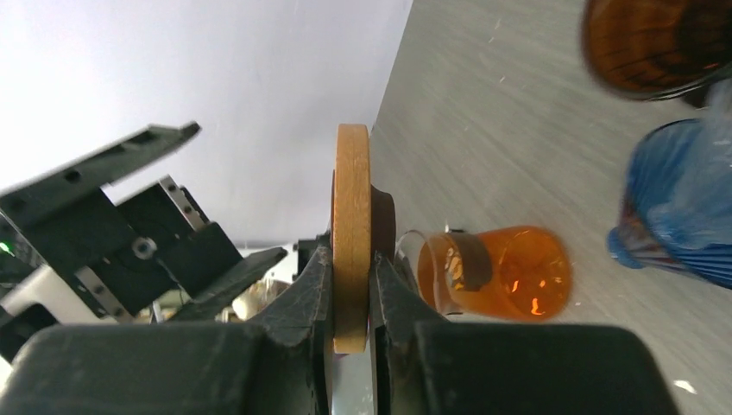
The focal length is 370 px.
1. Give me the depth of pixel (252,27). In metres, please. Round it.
0.63 metres, roughly.
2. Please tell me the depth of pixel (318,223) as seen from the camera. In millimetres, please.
Somewhere near 944 millimetres.
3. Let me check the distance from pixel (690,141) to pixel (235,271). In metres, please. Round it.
Roughly 0.28 metres.
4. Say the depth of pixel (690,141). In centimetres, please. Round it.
19 centimetres from the camera.
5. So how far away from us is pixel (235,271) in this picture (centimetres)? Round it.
That's 27 centimetres.
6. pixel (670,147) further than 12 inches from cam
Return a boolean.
false
